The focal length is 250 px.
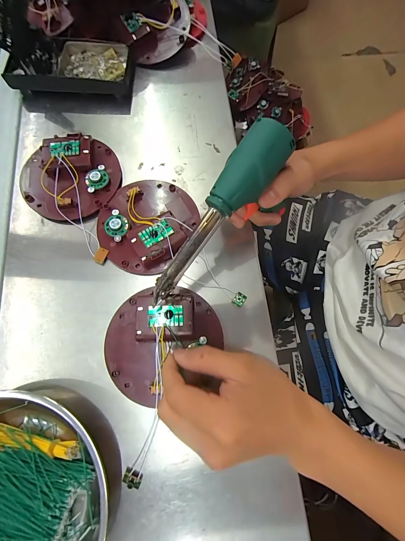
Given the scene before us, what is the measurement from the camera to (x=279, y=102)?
0.717 meters

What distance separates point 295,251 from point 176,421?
0.381m

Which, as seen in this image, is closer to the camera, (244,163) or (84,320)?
(244,163)

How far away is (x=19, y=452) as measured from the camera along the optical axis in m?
0.226

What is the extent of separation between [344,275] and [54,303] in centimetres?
38.5

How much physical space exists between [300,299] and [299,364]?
0.124 meters

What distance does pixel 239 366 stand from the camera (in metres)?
0.202

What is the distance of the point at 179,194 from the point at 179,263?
133mm

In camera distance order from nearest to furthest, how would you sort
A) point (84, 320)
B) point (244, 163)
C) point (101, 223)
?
1. point (244, 163)
2. point (84, 320)
3. point (101, 223)

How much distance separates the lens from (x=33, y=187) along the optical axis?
310mm

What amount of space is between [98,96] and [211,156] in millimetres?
188

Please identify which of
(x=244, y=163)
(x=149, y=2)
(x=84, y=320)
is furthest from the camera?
(x=149, y=2)

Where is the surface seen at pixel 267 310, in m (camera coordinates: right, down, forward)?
(0.162, 0.099, 0.620)

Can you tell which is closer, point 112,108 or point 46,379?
point 46,379

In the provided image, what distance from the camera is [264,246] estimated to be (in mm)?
495

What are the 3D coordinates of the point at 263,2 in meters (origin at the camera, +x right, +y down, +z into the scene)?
(0.185, -0.814, 0.755)

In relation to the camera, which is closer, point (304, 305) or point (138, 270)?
point (138, 270)

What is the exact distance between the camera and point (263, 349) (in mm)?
571

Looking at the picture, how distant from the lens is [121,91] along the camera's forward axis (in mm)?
350

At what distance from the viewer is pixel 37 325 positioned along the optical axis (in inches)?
10.68

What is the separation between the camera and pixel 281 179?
233 millimetres

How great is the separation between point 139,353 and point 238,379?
0.114m

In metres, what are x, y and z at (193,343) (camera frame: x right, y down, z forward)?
(-0.010, 0.077, 0.260)
